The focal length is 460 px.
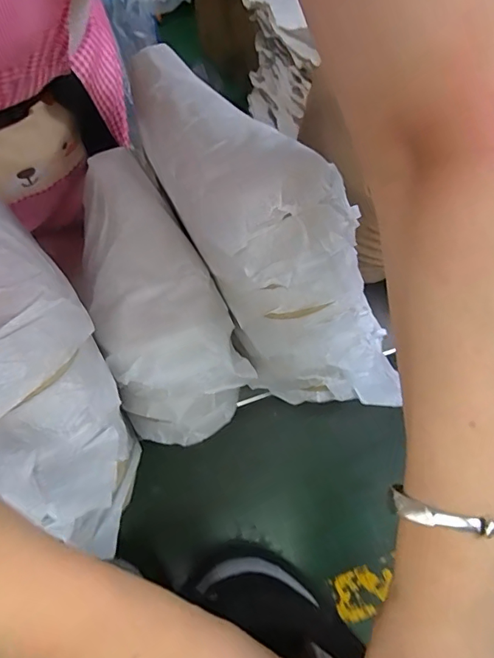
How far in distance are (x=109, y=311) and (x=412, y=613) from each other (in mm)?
261

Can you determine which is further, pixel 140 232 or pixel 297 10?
pixel 297 10

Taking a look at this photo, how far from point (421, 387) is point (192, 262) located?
19.7cm

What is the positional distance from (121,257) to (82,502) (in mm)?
174

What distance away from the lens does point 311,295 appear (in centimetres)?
28.6

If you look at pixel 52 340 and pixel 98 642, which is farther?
pixel 52 340

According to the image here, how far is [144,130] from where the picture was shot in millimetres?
361

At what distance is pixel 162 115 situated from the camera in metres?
0.331

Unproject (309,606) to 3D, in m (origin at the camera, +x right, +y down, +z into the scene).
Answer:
(0.043, 0.193, 0.321)

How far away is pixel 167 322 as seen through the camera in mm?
310

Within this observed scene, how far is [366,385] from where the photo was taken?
1.188 ft

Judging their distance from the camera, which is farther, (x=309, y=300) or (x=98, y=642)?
(x=309, y=300)

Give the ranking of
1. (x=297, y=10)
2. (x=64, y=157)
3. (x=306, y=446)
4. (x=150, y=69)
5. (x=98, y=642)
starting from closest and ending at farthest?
(x=98, y=642) < (x=150, y=69) < (x=64, y=157) < (x=306, y=446) < (x=297, y=10)

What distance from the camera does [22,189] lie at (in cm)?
39.1

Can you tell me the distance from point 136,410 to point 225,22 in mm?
1347

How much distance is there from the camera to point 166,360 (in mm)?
301

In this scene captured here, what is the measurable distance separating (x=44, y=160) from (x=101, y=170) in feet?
0.184

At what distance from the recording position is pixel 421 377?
0.681ft

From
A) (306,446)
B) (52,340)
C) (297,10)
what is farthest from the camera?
(297,10)

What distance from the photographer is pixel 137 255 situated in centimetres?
34.3

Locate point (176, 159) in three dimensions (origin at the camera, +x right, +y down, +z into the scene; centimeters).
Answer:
(-4.8, -11.6, 31.4)

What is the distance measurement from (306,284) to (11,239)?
7.67 inches

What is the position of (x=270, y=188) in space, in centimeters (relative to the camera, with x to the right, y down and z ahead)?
(1.3, -8.0, 26.4)
